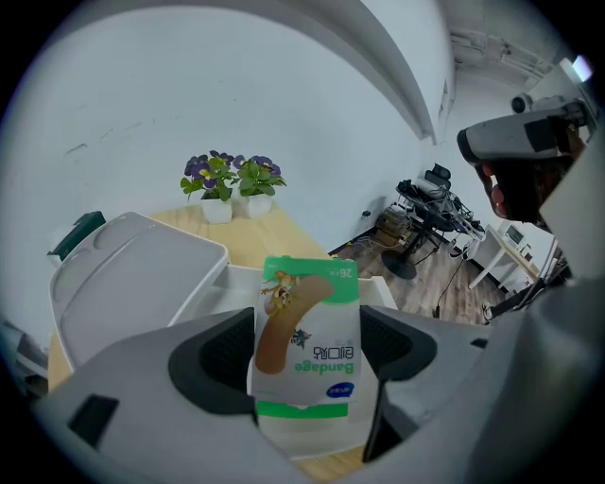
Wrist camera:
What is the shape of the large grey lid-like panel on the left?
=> Rectangular with rounded corners
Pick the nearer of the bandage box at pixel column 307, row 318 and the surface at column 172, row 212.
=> the bandage box at pixel column 307, row 318
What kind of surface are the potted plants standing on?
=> They are standing on a light wooden tabletop.
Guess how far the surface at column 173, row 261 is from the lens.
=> 116 mm
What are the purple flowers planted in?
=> The purple flowers are in small white pots.
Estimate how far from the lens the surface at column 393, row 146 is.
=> 934 mm
